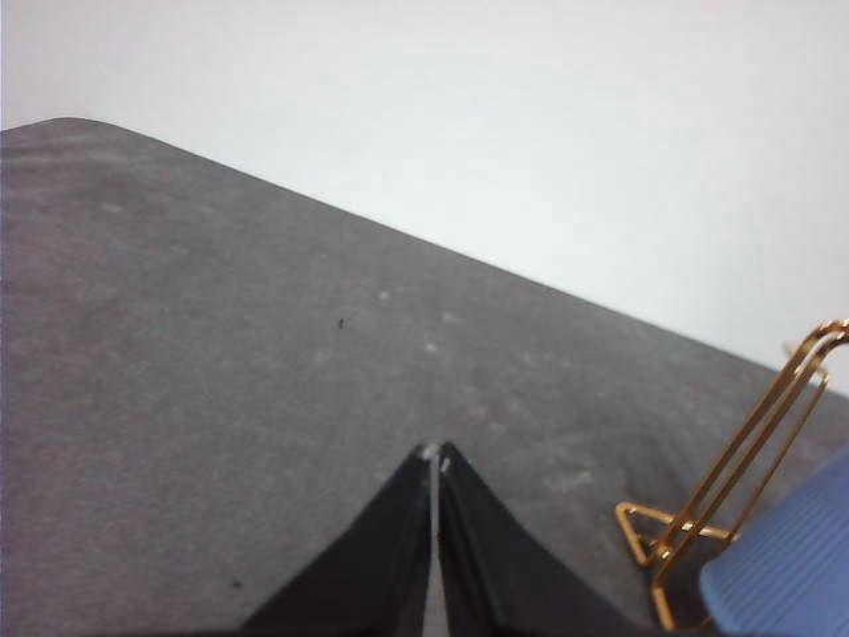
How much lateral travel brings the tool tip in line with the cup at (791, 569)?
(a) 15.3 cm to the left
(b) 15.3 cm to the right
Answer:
b
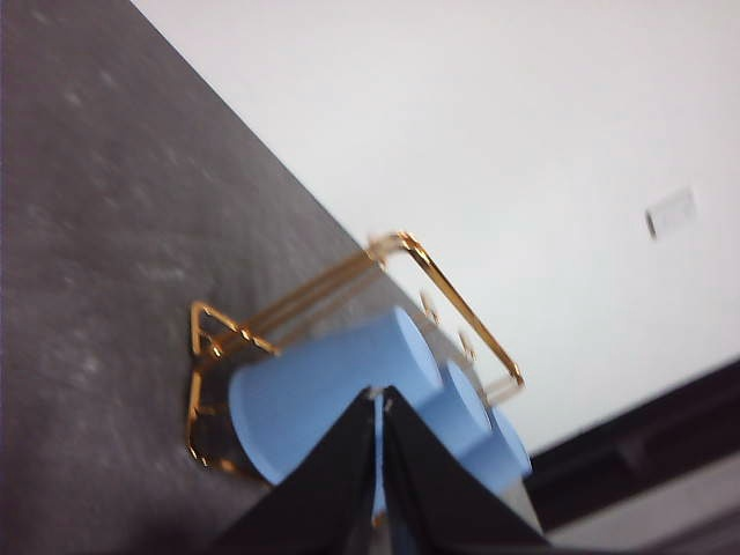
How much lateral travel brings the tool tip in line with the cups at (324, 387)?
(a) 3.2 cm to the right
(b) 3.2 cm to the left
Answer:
b
